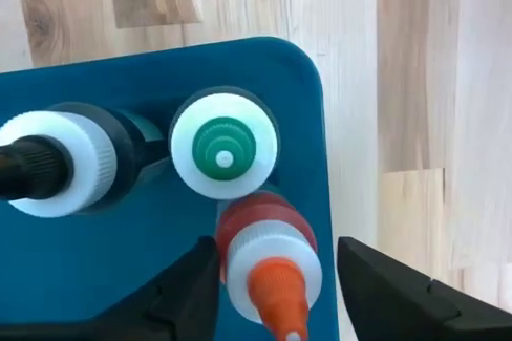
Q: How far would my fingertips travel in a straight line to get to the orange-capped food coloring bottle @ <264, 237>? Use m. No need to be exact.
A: My estimate: 0.02 metres.
